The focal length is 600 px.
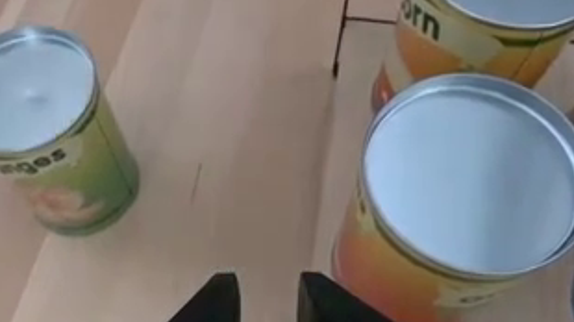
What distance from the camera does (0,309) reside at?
11.83 inches

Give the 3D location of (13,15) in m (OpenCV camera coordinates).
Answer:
(-0.188, -0.100, 0.396)

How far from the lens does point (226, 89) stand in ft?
1.217

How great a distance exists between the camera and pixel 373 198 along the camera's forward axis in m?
0.185

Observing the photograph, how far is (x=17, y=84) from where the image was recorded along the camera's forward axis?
25.0 centimetres

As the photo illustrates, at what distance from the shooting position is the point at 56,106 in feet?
0.810

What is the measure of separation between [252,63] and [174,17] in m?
0.065

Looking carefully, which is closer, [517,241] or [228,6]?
[517,241]

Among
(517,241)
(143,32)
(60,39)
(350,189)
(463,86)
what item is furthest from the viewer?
(143,32)

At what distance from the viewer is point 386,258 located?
0.633 ft

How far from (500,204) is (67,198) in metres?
0.195

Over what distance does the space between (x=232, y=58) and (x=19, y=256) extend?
0.177 m

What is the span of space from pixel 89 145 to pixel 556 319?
21.7 centimetres

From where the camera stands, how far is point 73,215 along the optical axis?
29.9cm

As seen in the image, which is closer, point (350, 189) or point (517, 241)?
point (517, 241)

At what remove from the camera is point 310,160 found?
0.350 meters

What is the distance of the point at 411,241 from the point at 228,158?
0.186 meters

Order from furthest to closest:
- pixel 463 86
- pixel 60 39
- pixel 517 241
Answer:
pixel 60 39 > pixel 463 86 > pixel 517 241

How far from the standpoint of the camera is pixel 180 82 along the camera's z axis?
37.3 cm

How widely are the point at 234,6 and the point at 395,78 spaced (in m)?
0.164

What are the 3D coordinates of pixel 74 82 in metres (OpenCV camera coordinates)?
(-0.092, -0.034, 0.253)

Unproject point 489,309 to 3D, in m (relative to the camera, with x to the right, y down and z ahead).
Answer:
(0.087, 0.065, 0.272)
